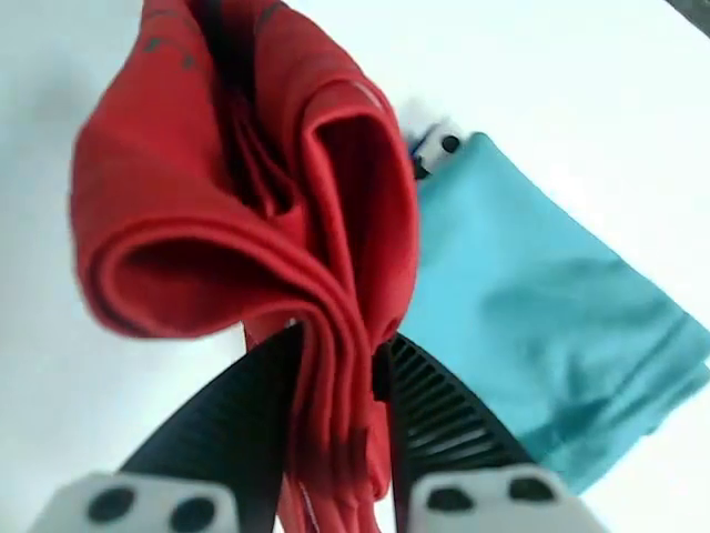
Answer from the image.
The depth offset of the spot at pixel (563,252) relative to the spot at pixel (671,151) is -3.8 in.
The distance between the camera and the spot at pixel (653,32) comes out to 13.4 in.
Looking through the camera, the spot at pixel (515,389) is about 10.0 in away.
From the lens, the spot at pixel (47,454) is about 10.2 in away.
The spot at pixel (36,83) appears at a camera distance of 9.9 in.
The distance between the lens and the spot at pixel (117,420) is 10.5 in.
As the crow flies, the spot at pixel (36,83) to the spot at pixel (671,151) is 15.5 in.
